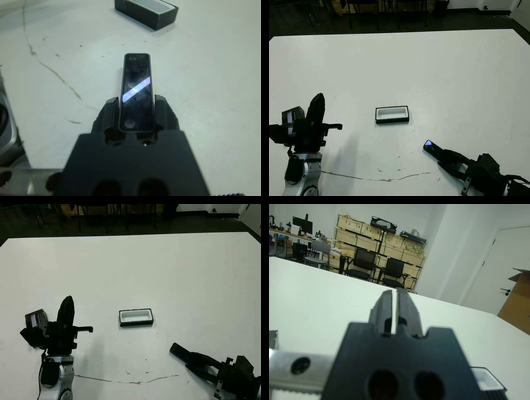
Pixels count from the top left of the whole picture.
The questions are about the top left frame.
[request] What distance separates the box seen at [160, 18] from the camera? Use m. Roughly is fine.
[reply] About 0.18 m.
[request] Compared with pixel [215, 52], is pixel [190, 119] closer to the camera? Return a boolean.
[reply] True
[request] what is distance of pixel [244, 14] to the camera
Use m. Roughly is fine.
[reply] About 0.23 m.
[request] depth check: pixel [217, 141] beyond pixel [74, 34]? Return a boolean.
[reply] False
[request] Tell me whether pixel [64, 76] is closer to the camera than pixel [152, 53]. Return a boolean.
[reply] True
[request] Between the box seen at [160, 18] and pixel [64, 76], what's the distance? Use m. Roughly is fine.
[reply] About 0.16 m.
